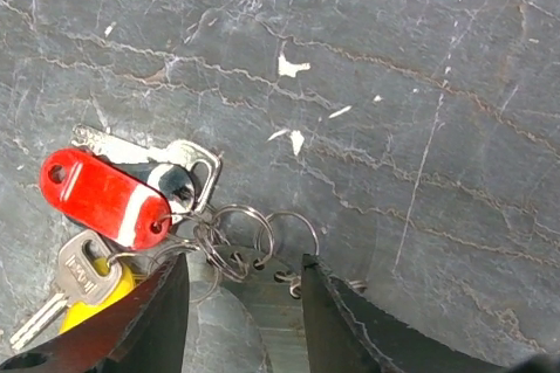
**Question:** Which of the silver key at column 70, row 275 and the dark-headed key at column 169, row 177 sits nearer to my fingertips?
[A] the dark-headed key [B] the silver key
**Answer:** A

**Question:** How far is the red-headed key at column 106, row 199 from the end of the gripper fingers?
[A] 1.7 cm [B] 5.4 cm [C] 2.5 cm [D] 3.6 cm
**Answer:** B

